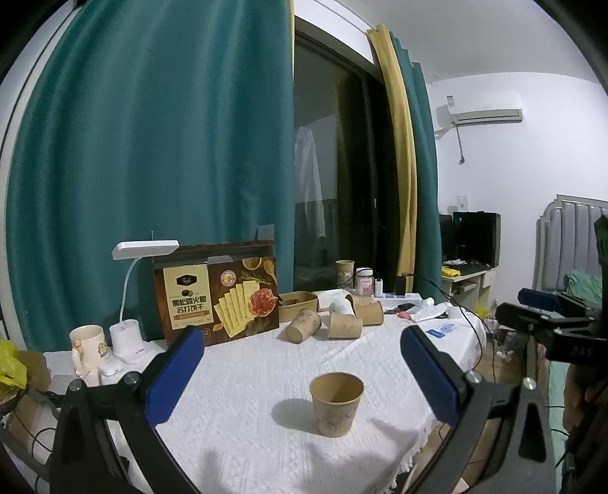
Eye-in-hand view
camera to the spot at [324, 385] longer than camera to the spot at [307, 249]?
No.
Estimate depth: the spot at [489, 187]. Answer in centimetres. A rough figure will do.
156 cm.
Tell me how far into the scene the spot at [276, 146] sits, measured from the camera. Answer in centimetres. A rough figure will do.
66 cm.
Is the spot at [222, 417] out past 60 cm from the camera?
No.
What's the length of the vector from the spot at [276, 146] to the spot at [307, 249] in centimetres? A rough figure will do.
84 cm.
